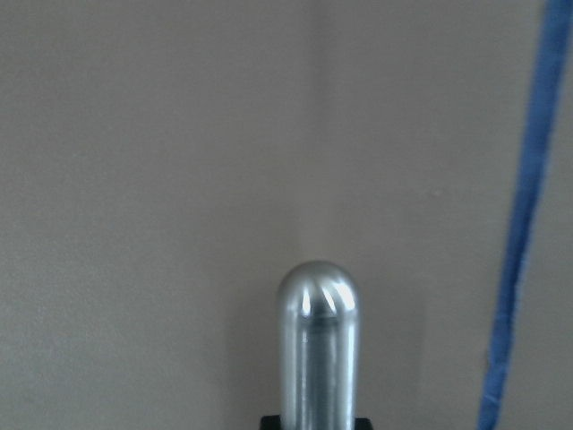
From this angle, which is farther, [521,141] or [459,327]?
[459,327]

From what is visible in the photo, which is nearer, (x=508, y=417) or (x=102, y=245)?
(x=102, y=245)

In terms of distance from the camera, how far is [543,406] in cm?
18.0

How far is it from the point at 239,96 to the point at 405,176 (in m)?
0.06

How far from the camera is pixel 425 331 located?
16.3cm

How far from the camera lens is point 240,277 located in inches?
5.95

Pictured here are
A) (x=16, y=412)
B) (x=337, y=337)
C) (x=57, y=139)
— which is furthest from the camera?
(x=16, y=412)

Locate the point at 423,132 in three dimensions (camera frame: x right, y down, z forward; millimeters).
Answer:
(44, -27, 133)

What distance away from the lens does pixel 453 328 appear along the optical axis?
163 mm

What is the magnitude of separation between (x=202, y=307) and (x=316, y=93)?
0.09 m

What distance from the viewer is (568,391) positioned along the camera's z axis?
6.97 inches

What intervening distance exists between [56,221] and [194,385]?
0.08 m

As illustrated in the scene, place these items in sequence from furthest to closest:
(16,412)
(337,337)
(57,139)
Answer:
(16,412) → (337,337) → (57,139)

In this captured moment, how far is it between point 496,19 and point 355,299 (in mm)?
101

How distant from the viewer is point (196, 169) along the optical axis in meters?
0.14

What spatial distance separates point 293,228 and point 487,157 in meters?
0.07

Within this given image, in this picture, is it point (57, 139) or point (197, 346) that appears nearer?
point (57, 139)

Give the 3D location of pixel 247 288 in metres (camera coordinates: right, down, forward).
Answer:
(-0.014, 0.026, 0.153)

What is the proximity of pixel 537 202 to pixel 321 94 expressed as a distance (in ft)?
0.28

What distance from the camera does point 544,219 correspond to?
0.480ft

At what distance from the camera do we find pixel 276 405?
0.17m

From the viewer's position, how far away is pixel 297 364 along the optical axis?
152 mm

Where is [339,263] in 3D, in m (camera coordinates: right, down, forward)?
(0.019, 0.017, 0.150)
